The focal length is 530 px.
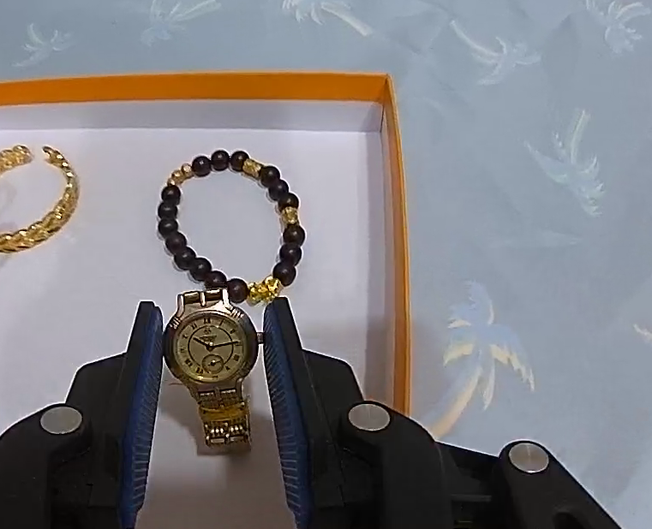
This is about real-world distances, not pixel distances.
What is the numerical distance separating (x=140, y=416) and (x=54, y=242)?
13.8 centimetres

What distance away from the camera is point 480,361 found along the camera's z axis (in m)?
0.17

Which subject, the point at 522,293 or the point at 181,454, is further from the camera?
the point at 522,293

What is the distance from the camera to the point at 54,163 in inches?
8.45

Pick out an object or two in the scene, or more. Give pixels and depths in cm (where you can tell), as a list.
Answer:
- gold watch (210, 341): 12.4 cm
- bead bracelet (210, 212)

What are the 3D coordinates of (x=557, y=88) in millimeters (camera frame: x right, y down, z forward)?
(119, -81, 237)

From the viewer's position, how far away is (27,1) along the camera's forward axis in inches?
11.40

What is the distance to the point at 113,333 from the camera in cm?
17.3

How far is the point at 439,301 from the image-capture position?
7.25 inches

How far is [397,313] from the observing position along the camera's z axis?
0.509 feet

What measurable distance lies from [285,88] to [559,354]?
150 mm

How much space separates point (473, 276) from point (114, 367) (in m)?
0.13

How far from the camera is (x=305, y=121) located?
8.79 inches

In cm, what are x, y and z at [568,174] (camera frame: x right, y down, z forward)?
(10.9, -3.5, 21.5)

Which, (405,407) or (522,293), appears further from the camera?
(522,293)

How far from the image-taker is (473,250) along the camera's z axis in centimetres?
19.6

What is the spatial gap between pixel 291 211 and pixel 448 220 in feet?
0.20

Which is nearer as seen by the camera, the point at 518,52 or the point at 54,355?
the point at 54,355
